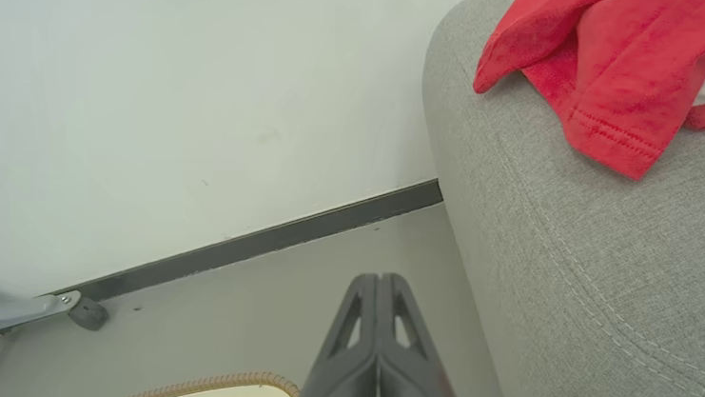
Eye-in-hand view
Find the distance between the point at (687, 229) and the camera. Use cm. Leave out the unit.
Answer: 21.0
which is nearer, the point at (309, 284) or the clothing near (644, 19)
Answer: clothing near (644, 19)
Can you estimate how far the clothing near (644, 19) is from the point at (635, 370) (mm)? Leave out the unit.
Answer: 174
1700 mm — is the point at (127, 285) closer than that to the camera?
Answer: Yes
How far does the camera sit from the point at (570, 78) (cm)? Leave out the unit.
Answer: 30.6
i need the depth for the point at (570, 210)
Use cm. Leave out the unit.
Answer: 25.8
